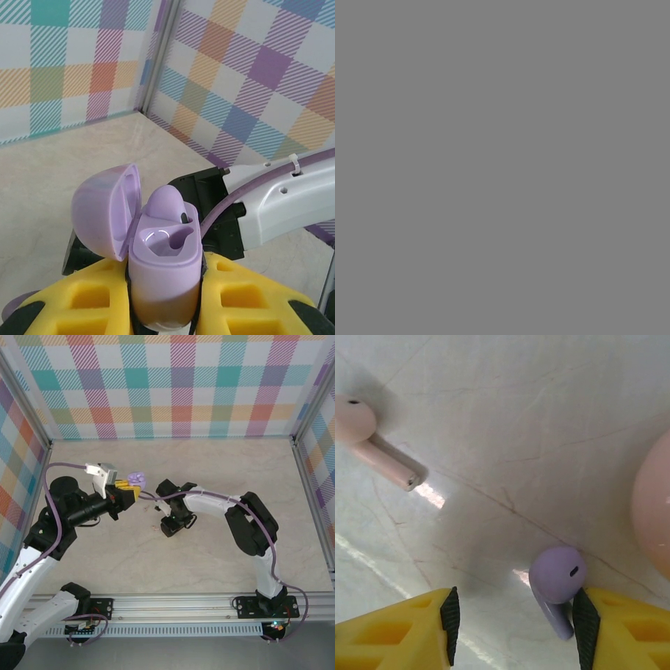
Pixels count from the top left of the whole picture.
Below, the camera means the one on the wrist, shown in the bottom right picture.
(1) State whether the pink earbud seen at column 345, row 424 appears left or right of the gripper. Reply in plain English.
Solution: To grasp the pink earbud seen at column 345, row 424, the jaws have to slide left.
(2) Give the depth of the pink earbud seen at column 345, row 424 relative to the camera. Reply in plain English.
Solution: The pink earbud seen at column 345, row 424 is at a depth of 7.1 centimetres.
(3) My hand camera: how far up or down to the pink earbud seen at column 345, row 424 from my aim? Reply in plain English.
Solution: The gripper's vertical error to the pink earbud seen at column 345, row 424, expressed in its own frame, is 5.7 centimetres up.
